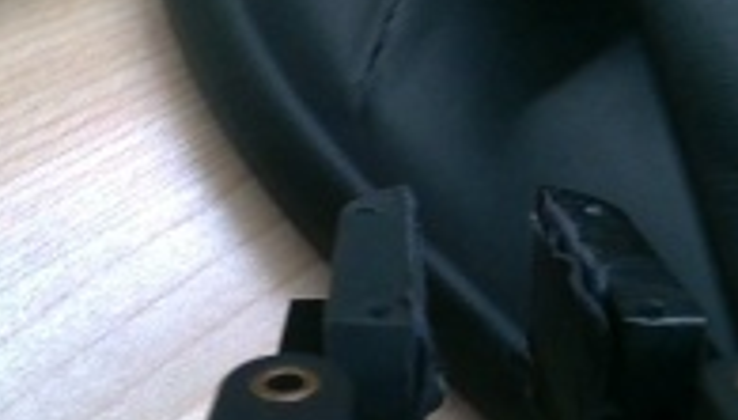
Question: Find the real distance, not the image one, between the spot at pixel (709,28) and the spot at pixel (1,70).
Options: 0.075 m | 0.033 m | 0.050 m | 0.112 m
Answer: 0.112 m

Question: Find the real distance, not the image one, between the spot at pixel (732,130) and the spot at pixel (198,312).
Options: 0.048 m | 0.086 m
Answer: 0.086 m

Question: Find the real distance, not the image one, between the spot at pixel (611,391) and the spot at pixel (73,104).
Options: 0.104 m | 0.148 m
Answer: 0.104 m

